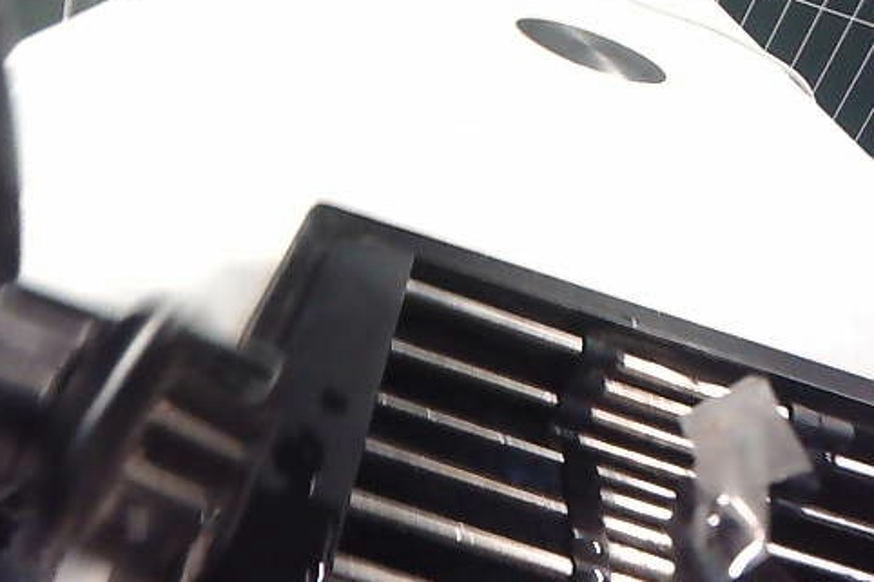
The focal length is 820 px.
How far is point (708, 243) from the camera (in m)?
0.510
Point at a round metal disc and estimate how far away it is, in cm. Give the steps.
Position in the image: (588, 49)
Edges: (517, 26), (664, 74)
Size in the image = √((664 − 517)² + (74 − 26)²) = 155 px
Real size ≈ 16.1 cm
Depth = focal length × real size ÷ size in the image = 820 × 16.1 ÷ 155 = 85.2 cm
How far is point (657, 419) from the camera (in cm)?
38.0
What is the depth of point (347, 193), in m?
0.424
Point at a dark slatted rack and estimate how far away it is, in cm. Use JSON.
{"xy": [606, 468], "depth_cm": 39.0}
